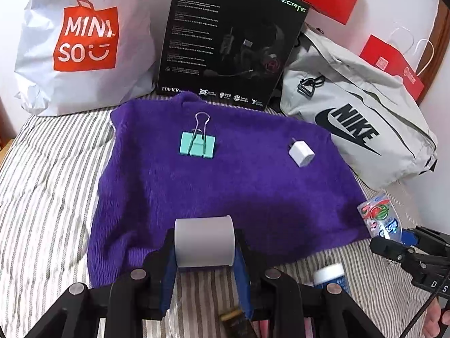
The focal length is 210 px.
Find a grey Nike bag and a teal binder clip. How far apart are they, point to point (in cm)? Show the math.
Grey Nike bag: at (355, 130), depth ≈ 28.8 cm
Teal binder clip: at (197, 144), depth ≈ 25.1 cm
Difference in the image plane ≈ 28.1 cm
Depth difference = 28.8 − 25.1 = 3.7 cm
Total distance = √(difference in the image plane² + depth difference²) = √(28.1² + 3.7²) = 28.3 cm
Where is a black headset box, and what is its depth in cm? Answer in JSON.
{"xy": [230, 39], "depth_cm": 26.1}
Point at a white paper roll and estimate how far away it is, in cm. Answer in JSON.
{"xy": [203, 240], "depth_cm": 10.1}
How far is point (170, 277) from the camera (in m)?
0.09
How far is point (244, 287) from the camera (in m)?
0.08
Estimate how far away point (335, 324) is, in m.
0.05
